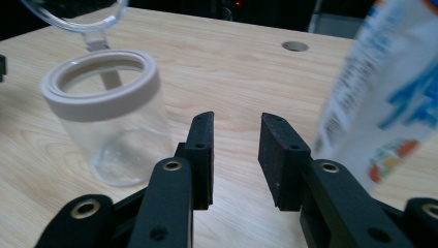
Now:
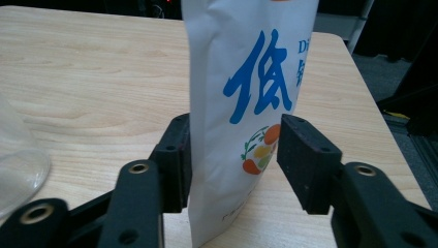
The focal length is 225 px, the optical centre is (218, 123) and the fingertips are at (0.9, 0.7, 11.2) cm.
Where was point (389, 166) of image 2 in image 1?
out of view
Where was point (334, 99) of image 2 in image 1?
out of view
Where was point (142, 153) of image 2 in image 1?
[248, 148]
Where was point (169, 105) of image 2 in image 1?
[267, 108]
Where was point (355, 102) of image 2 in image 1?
out of view
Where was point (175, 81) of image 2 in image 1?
[269, 85]
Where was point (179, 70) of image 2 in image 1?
[271, 76]
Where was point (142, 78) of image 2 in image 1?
[238, 79]
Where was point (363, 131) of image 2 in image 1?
out of view
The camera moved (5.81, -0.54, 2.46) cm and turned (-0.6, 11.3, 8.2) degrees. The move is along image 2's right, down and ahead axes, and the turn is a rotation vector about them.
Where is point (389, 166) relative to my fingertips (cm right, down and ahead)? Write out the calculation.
In image 1: out of view, so can't triangulate
Estimated depth ≈ 19.7 cm
Right of the camera ≈ 15.2 cm
Down from the camera ≈ 3.8 cm
From the fingertips = (right, down, depth) − fingertips = (15.2, 3.8, 19.7) − (0.9, 0.7, 11.2) = (14.3, 3.1, 8.5) cm
Would closing now pinch that exact spot? no
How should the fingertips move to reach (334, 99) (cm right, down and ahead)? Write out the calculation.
In image 1: out of view, so can't triangulate
Estimated depth ≈ 27.3 cm
Right of the camera = (x − centre x) × depth / focal length = (334 − 218) × 27.3 / 225 = 14.1 cm
Down from the camera = (y − centre y) × depth / focal length = (99 − 123) × 27.3 / 225 = -2.9 cm
From the fingertips = (right, down, depth) − fingertips = (14.1, -2.9, 27.3) − (0.9, 0.7, 11.2) = (13.2, -3.6, 16.1) cm
Would closing now pinch that exact spot? no
